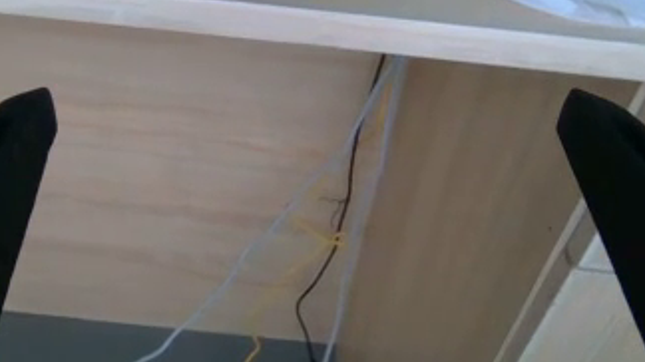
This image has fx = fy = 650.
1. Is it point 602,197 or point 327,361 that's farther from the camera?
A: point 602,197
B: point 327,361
B
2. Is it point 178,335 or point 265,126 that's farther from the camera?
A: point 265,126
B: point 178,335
B
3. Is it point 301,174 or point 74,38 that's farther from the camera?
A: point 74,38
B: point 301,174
B
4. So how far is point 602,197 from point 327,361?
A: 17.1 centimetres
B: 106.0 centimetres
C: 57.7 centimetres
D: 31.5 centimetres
B
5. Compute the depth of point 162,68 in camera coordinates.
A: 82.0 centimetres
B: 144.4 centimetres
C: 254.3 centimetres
A
